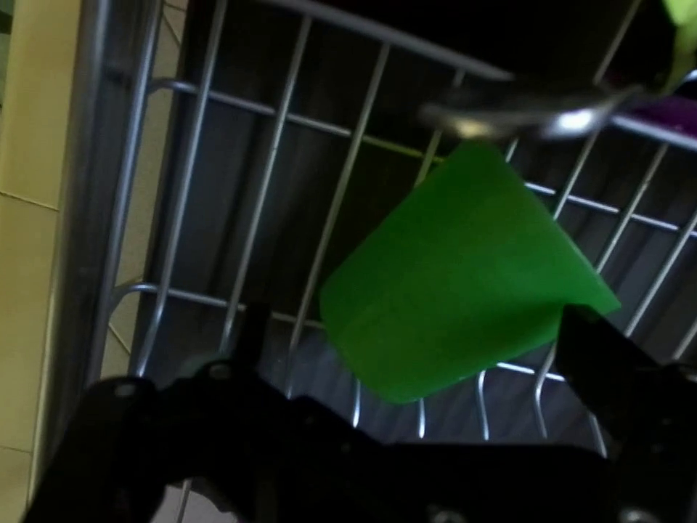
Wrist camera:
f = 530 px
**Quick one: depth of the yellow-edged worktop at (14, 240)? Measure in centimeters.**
25.6

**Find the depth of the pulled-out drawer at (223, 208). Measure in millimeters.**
226

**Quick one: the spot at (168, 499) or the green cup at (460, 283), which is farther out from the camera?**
spot at (168, 499)

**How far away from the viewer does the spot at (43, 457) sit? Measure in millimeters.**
169

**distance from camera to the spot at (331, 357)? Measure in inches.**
10.0

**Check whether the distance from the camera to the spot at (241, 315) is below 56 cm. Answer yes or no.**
Yes.

